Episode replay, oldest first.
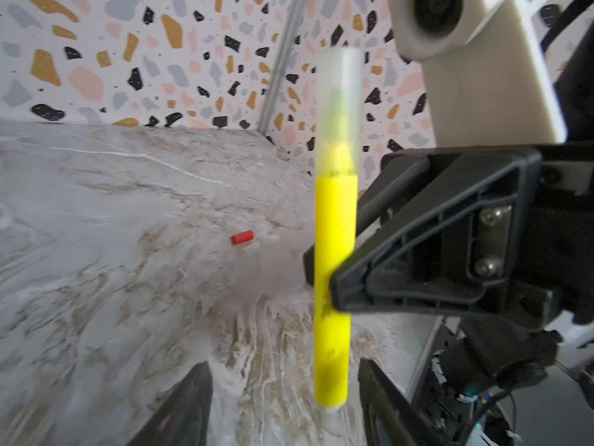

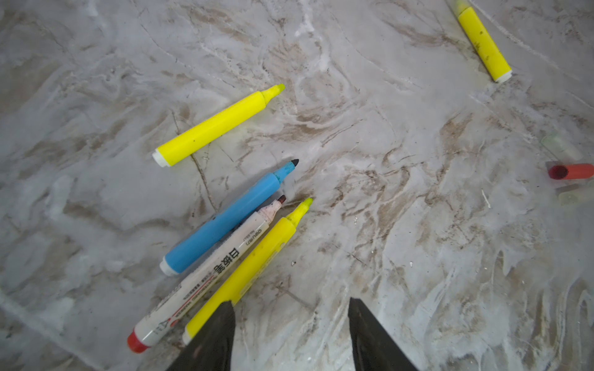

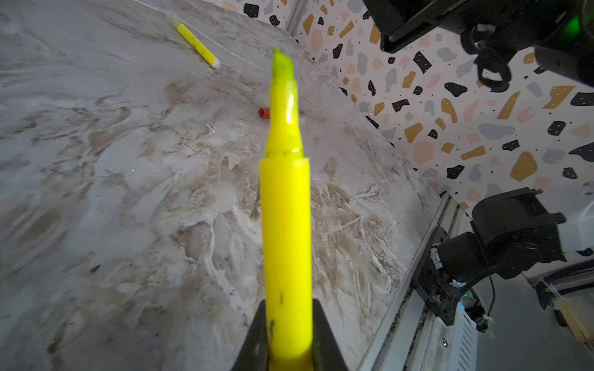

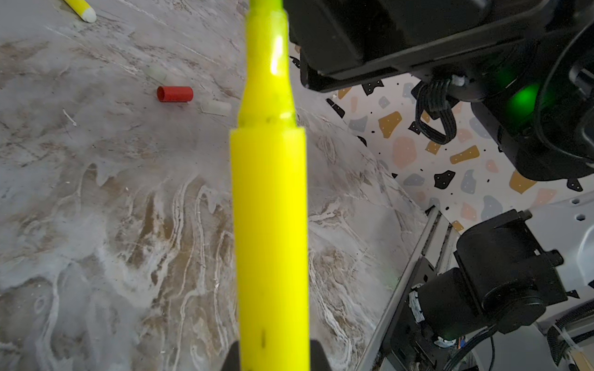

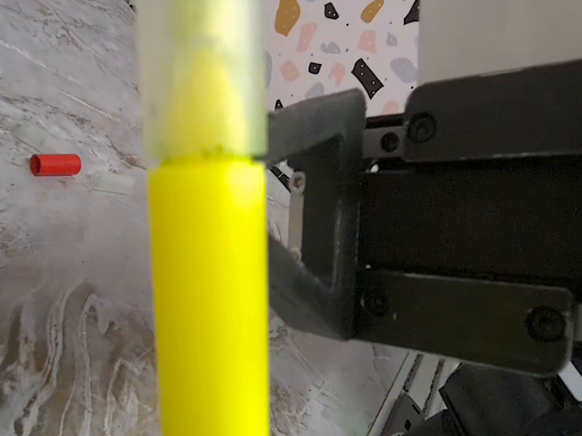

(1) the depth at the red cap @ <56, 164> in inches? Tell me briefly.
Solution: I'd say 14 inches.
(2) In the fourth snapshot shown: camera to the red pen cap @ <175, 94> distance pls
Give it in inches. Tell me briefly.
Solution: The camera is 13 inches from the red pen cap @ <175, 94>.
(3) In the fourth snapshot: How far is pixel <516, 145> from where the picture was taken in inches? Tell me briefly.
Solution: Estimated at 7 inches.
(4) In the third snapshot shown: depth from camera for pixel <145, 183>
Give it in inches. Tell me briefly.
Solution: The depth is 8 inches.
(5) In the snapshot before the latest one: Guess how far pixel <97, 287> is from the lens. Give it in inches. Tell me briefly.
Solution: The depth is 8 inches.
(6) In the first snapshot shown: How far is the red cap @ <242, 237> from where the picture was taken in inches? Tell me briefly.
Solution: 17 inches.
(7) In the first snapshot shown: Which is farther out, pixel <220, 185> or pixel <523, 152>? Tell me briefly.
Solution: Looks like pixel <220, 185>.
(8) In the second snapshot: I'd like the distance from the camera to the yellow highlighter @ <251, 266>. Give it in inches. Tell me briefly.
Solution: Around 6 inches.
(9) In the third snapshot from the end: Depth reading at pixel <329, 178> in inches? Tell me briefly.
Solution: 14 inches from the camera.
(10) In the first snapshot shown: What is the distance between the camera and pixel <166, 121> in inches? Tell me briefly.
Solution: Depth: 26 inches.
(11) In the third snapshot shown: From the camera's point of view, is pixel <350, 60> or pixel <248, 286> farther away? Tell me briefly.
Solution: Pixel <350, 60> sits farther back.
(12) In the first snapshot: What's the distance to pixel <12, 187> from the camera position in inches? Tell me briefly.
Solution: About 13 inches from the camera.
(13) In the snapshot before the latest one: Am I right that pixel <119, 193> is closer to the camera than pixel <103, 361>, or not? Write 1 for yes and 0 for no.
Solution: 0
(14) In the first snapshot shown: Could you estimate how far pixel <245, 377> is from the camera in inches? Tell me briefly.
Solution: I'd say 11 inches.
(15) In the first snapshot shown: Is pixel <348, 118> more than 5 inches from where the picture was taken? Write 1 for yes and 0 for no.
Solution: 0
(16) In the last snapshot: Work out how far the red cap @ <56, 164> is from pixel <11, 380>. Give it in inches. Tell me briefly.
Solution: Approximately 7 inches.
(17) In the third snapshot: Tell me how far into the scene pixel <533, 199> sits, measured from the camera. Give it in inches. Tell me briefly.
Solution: Approximately 11 inches.
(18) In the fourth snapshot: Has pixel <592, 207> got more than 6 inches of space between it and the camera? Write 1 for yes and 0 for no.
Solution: 1
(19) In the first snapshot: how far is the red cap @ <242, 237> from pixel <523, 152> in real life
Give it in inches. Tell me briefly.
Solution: It comes to 15 inches.
